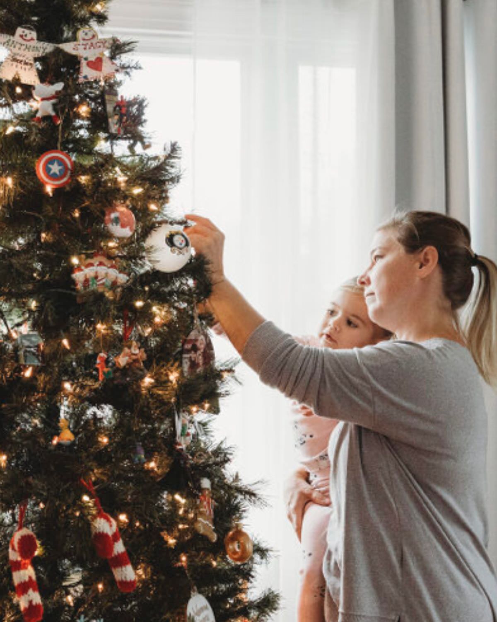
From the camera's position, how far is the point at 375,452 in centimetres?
133

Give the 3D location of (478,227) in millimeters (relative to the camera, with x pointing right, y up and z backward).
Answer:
(844, 307, -2566)

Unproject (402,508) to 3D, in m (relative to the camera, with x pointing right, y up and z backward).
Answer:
(0.29, -0.37, -1.29)

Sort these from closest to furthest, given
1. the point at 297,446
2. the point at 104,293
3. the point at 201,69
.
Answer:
the point at 104,293 < the point at 297,446 < the point at 201,69

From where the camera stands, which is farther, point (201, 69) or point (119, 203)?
point (201, 69)

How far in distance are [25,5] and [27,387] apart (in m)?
0.69

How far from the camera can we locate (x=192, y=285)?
1.34 m

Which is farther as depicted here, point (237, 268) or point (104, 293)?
point (237, 268)

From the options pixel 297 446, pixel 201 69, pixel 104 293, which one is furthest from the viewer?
pixel 201 69

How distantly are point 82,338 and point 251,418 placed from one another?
117 centimetres

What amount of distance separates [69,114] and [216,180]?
1112 millimetres

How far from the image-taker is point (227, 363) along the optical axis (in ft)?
4.83

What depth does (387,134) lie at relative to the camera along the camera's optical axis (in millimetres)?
2398

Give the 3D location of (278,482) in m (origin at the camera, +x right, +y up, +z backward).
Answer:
(0.10, -0.56, -2.28)

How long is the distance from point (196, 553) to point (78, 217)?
68 cm

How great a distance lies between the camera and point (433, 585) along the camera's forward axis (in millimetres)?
1271

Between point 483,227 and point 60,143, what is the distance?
175 centimetres

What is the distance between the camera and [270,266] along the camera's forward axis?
235cm

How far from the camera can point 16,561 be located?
1155 mm

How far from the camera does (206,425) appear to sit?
1.53 m

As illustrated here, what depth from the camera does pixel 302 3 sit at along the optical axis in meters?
2.43

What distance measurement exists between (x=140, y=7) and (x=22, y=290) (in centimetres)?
156

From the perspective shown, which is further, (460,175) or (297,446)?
(460,175)
